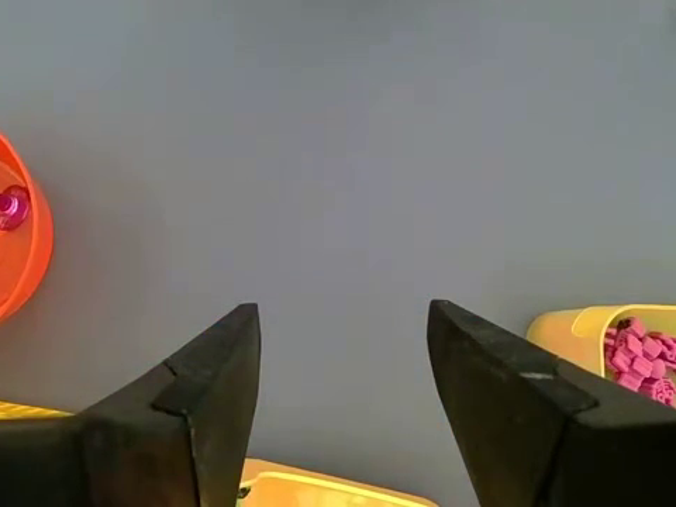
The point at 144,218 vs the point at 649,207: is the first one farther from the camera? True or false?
False.

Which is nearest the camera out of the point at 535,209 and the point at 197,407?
Should be the point at 197,407.

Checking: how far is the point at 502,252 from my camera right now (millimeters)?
I'd say 280 millimetres.

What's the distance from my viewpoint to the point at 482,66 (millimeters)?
I'd say 289 millimetres.

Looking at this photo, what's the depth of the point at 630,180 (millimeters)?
Estimated at 304 millimetres.

